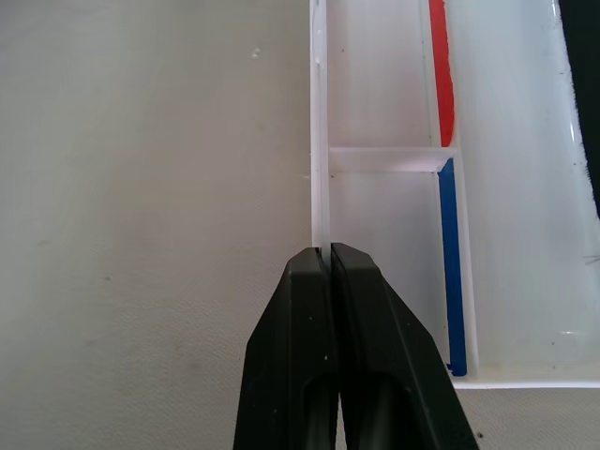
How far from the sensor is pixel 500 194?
0.397 feet

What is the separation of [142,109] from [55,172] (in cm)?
3.6

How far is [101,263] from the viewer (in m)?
0.114

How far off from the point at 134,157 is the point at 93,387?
7.2 centimetres

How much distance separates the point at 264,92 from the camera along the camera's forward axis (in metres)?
0.126

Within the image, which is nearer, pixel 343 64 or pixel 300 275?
pixel 300 275

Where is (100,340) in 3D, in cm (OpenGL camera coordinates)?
(-5.7, -3.4, -10.8)

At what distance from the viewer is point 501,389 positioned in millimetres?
101

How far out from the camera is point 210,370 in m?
0.106

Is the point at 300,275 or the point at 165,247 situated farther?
the point at 165,247

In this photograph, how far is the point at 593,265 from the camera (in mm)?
111

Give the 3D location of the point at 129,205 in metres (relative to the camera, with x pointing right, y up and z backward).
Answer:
(-0.053, 0.006, -0.119)

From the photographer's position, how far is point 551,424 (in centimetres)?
9.6

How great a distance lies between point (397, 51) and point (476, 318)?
9.7 cm

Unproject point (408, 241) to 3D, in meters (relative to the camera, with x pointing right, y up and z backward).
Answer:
(0.036, -0.005, -0.116)

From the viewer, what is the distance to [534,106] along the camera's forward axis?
0.431 ft

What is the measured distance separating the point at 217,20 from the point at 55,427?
0.472 ft

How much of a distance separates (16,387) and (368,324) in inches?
4.13

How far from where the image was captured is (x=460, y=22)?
0.139 metres

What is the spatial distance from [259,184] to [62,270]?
0.067m

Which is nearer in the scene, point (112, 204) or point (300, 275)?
point (300, 275)
